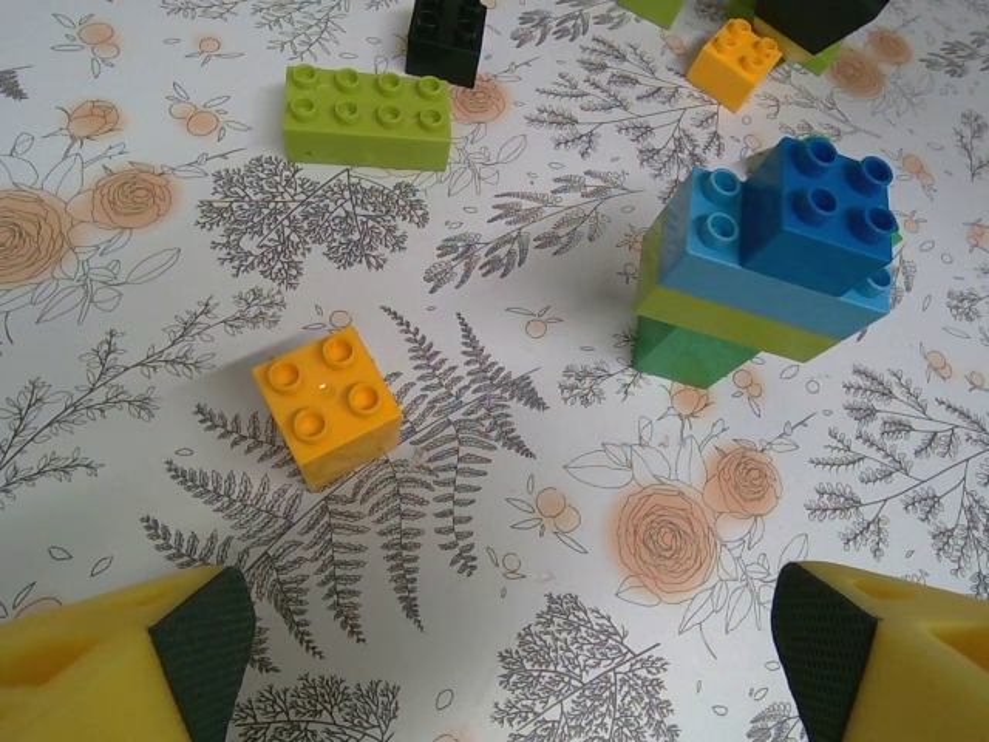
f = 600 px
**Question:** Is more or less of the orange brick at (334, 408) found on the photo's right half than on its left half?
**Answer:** less

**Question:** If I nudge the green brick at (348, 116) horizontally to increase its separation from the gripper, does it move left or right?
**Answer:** left

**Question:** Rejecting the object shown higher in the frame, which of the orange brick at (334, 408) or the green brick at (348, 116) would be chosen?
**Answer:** the orange brick

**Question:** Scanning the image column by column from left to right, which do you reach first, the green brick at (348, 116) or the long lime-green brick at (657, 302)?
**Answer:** the green brick

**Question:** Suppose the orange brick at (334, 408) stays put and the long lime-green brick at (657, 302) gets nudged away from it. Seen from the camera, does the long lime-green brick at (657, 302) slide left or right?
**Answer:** right

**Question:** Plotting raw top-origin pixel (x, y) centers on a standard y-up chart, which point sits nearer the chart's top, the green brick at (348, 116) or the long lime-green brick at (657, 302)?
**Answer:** the long lime-green brick

